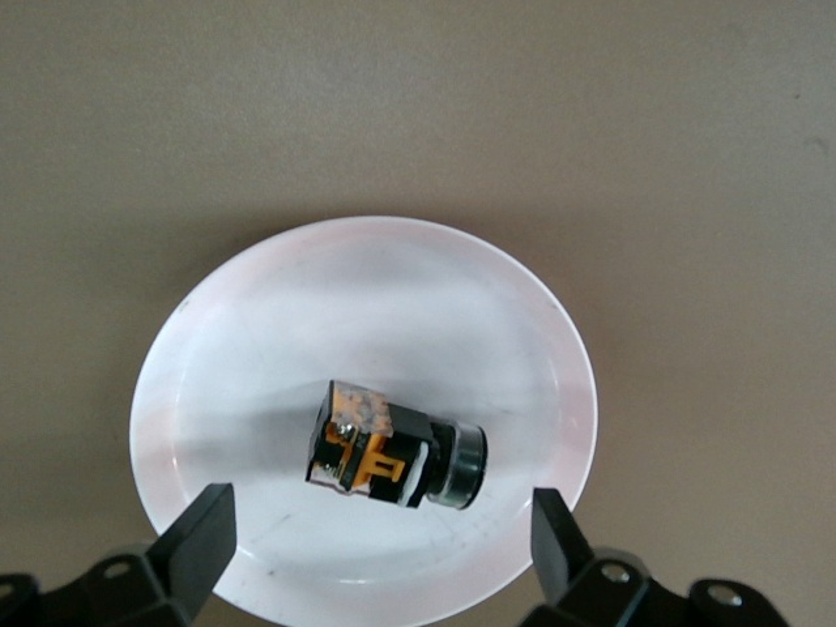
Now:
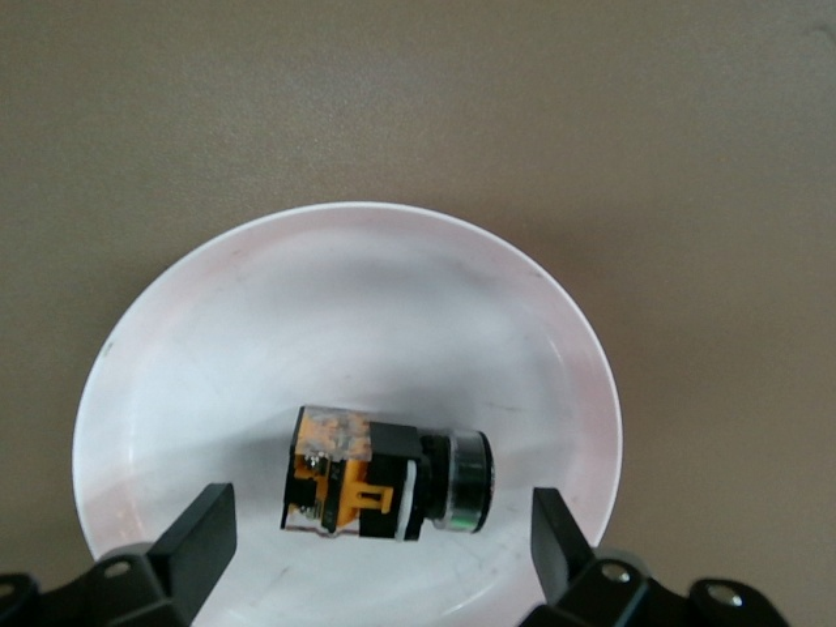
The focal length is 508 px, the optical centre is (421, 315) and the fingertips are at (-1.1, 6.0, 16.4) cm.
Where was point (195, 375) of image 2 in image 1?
[244, 338]
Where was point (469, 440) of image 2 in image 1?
[470, 433]
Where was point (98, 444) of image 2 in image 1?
[155, 386]
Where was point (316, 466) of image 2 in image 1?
[345, 434]
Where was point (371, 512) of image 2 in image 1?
[383, 479]
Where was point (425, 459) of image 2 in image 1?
[435, 442]
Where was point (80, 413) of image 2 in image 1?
[148, 358]
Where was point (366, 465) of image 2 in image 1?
[385, 440]
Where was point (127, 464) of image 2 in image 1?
[174, 405]
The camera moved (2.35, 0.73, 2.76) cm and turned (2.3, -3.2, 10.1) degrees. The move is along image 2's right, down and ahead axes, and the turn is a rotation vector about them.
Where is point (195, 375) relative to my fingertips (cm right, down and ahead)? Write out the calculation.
Match in image 1: (244, 338)
Lens distortion: small
Corrected for the turn = (244, 338) rotated by (-2.3, 3.2, -10.1) degrees = (283, 386)
Parallax in x = 283 - 195 = 88 px
Pixels from centre = 283 - 421 = -138 px
Depth = (focal length · move right - pixels from centre · move ahead) / parallax = (508 · 2.35 - (-138) · 2.76) / 88 = (1193.8 - (-380.88)) / 88 = 1574.68 / 88 = 17.9 cm
Right of the camera = (x - centre x) · depth / focal length = (195 - 421) · 17.9 / 508 = -8.0 cm
Down from the camera = (y - centre y) · depth / focal length = (375 - 315) · 17.9 / 508 = 2.1 cm
Offset = (right, down, depth) - fingertips = (-8.0, 2.1, 17.9) - (-1.1, 6.0, 16.4) = (-6.9, -3.9, 1.5) cm
Between the fingers? no
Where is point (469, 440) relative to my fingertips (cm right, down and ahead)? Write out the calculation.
Match in image 1: (470, 433)
Lens distortion: small
Corrected for the turn = (470, 433) rotated by (-2.3, 3.2, -10.1) degrees = (521, 442)
Parallax in x = 521 - 469 = 52 px
Pixels from centre = 521 - 421 = 100 px
Depth = (focal length · move right - pixels from centre · move ahead) / parallax = (508 · 2.35 - 100 · 2.76) / 52 = (1193.8 - 276) / 52 = 917.8 / 52 = 17.6 cm
Right of the camera = (x - centre x) · depth / focal length = (469 - 421) · 17.6 / 508 = 1.7 cm
Down from the camera = (y - centre y) · depth / focal length = (440 - 315) · 17.6 / 508 = 4.3 cm
Offset = (right, down, depth) - fingertips = (1.7, 4.3, 17.6) - (-1.1, 6.0, 16.4) = (2.8, -1.7, 1.2) cm
Between the fingers? maybe
